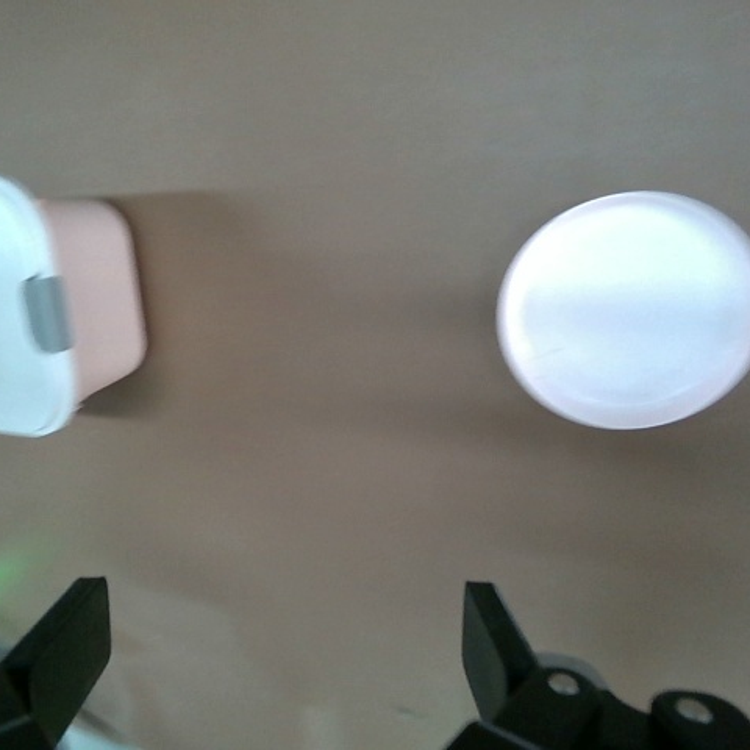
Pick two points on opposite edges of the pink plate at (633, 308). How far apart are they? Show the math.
Physical size ~ 18.5 cm
Edges: (634, 192), (634, 428)
Apparent size = 428 - 192 = 236 px
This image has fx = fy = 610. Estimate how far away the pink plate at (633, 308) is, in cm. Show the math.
Distance = focal length * physical size / apparent size = 610 * 18.5 / 236 = 47.8 cm
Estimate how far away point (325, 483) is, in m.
0.641
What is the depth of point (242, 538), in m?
0.709
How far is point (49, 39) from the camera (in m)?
0.625
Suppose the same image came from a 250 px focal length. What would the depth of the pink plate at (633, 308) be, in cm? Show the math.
Distance = focal length * physical size / apparent size = 250 * 18.5 / 236 = 19.6 cm
